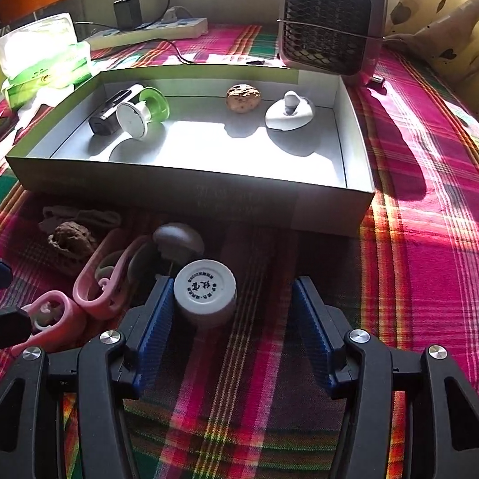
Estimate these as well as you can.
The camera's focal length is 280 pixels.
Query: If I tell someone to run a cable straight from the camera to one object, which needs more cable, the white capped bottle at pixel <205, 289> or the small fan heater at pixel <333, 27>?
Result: the small fan heater
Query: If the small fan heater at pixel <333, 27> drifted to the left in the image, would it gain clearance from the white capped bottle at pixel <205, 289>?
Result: no
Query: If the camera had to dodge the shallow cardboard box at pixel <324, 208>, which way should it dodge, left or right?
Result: left
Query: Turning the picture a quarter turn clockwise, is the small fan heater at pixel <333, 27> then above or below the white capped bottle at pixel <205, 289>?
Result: below
